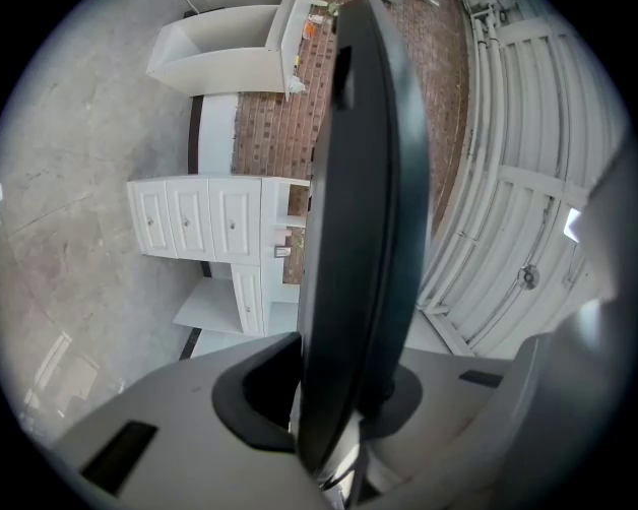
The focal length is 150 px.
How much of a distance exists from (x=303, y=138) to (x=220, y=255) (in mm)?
953

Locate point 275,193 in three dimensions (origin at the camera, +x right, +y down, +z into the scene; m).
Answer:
(-0.235, -0.338, 0.787)

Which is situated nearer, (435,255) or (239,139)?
(239,139)

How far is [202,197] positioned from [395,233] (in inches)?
27.16

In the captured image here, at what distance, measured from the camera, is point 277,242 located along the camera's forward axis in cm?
122.7

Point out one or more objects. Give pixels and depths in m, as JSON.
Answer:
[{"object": "keyboard", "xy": [357, 198], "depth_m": 0.051}]

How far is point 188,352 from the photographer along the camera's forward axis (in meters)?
0.994

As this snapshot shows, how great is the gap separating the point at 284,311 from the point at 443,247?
1752 mm

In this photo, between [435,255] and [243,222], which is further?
[435,255]

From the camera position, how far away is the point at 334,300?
0.055 m

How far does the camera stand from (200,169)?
881 millimetres

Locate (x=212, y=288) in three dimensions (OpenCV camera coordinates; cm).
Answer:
(-98.7, 31.0, 123.8)

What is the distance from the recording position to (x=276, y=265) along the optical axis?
1328 mm

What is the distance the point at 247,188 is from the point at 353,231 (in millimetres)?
586

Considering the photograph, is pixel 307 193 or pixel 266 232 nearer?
pixel 266 232

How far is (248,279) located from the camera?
706 mm

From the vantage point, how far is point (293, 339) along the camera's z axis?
0.087 metres

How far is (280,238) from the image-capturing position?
3.984 ft
